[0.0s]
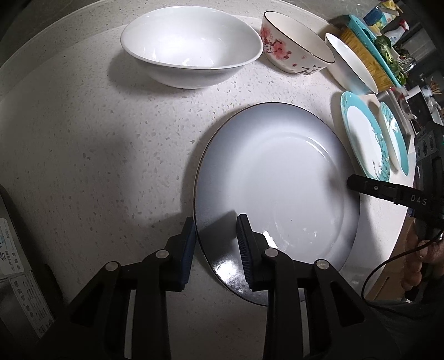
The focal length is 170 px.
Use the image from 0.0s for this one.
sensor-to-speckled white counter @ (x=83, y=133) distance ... 11.9 cm.
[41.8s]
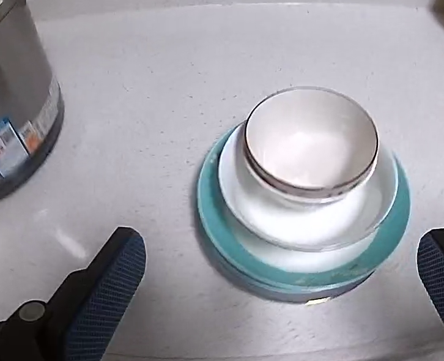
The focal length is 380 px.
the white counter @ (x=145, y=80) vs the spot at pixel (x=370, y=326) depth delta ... 18.8 cm.
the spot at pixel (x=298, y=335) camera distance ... 36.9 cm.
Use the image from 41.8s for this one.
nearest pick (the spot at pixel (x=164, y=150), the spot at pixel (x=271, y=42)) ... The spot at pixel (x=164, y=150).
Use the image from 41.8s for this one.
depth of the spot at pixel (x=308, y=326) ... 37.4 cm.
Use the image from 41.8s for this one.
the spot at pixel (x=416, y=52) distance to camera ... 55.2 cm.
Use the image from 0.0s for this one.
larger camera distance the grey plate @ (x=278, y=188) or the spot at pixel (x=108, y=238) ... The grey plate @ (x=278, y=188).
